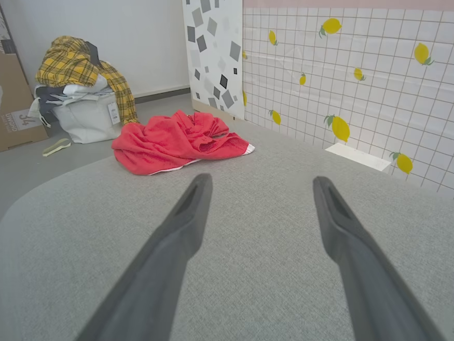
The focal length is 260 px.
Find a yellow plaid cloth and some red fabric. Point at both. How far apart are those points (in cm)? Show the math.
Yellow plaid cloth: at (67, 67), depth ≈ 118.7 cm
Red fabric: at (182, 138), depth ≈ 43.8 cm
Offset across the image ≈ 84.8 cm
Depth offset = 118.7 − 43.8 = 74.9 cm
Straight-line distance = √(offset across the image² + depth offset²) = √(84.8² + 74.9²) = 113.1 cm
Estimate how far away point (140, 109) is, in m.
1.836
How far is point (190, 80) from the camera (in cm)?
170.4
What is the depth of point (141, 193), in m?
0.385
